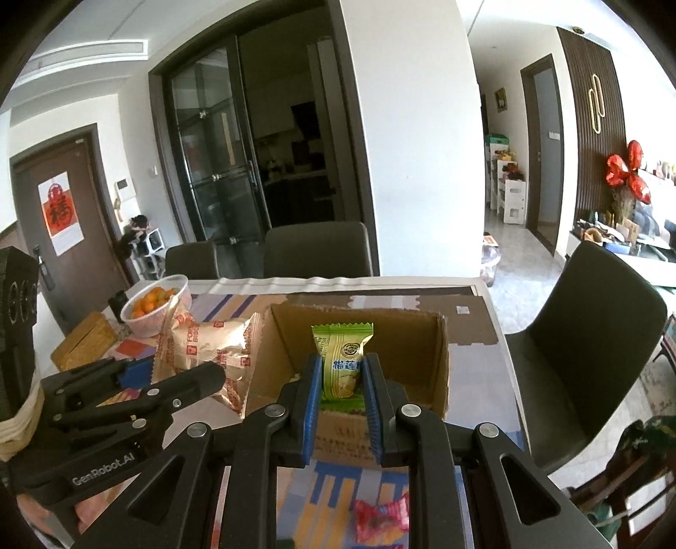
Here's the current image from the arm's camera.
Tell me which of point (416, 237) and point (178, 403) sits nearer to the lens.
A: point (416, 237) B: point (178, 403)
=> B
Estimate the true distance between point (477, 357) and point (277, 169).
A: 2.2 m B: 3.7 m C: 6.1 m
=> B
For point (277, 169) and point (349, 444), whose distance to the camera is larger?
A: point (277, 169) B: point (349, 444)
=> A
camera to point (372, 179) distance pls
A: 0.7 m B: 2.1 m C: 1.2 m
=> C
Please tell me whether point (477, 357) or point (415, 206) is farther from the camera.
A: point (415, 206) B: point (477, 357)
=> A
